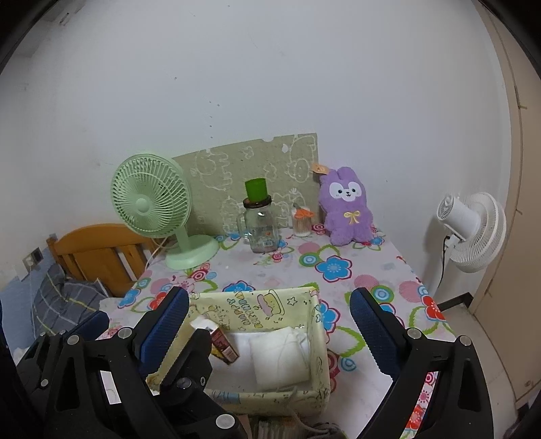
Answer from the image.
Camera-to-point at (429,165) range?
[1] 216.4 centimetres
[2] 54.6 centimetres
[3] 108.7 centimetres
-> 2
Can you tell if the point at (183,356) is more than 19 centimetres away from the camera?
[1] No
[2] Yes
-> 1
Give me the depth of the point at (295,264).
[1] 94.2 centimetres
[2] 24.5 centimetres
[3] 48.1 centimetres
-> 3
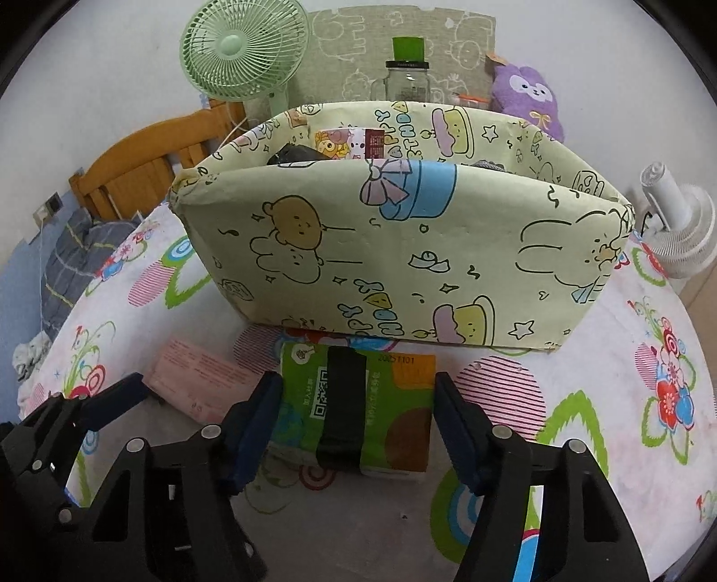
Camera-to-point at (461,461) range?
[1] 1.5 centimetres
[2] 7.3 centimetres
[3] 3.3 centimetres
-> 2
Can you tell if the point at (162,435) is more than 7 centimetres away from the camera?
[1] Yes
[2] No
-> 1
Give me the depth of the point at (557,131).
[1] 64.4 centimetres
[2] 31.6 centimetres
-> 2
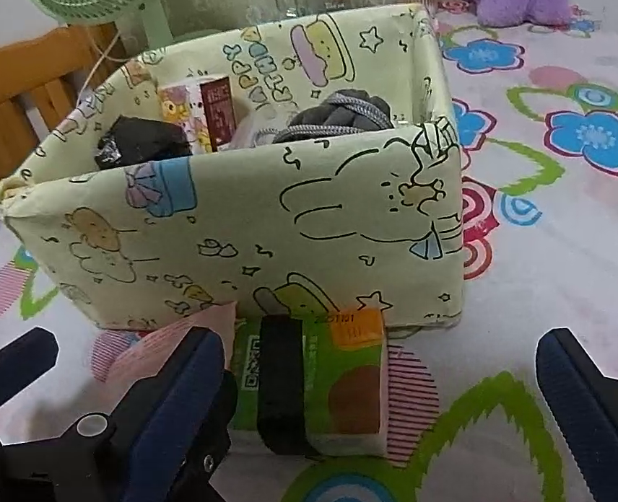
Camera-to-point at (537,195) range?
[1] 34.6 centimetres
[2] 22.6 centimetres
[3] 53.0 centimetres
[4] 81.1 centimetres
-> 2
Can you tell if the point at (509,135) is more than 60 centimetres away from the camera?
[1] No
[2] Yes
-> 1
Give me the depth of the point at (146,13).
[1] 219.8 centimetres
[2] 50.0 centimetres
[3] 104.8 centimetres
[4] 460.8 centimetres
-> 2
